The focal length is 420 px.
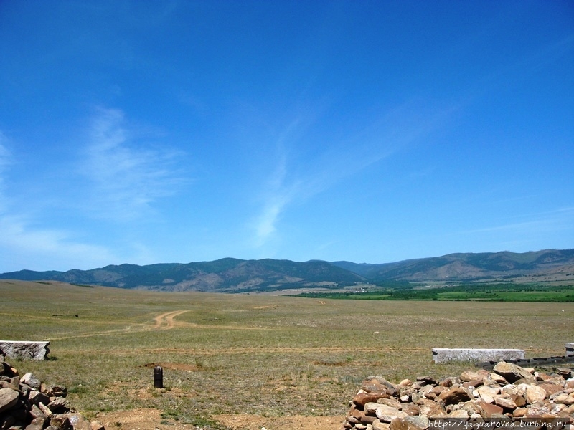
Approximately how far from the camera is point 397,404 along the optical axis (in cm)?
1167

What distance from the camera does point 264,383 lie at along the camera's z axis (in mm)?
18266

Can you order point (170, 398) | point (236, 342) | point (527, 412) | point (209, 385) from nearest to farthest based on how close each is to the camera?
point (527, 412) → point (170, 398) → point (209, 385) → point (236, 342)

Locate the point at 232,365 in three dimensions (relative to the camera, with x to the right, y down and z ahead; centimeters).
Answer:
(-301, 828, 2281)

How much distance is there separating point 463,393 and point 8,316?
5533 centimetres

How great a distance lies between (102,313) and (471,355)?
52.9 metres

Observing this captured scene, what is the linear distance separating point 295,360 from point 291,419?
11.7m

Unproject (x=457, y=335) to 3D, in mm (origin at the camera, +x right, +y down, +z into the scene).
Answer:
(16001, 11285, 39094)

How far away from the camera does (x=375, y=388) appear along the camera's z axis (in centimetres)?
1290

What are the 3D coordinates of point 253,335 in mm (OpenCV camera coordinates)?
(-3068, 11050, 38281)

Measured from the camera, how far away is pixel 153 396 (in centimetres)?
1530

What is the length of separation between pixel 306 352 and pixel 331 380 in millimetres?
9506

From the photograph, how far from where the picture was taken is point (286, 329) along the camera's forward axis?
4472 centimetres

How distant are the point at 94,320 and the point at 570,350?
49175mm

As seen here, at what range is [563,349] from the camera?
95.8 feet

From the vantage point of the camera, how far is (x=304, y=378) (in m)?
19.5

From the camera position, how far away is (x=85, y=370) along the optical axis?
2020 cm

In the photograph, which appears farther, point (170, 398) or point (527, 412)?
point (170, 398)

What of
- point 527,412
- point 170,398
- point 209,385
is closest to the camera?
point 527,412

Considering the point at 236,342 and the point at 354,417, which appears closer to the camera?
the point at 354,417

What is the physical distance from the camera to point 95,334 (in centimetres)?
3806

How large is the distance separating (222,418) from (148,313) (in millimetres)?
56973

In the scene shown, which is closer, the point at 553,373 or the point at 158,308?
the point at 553,373
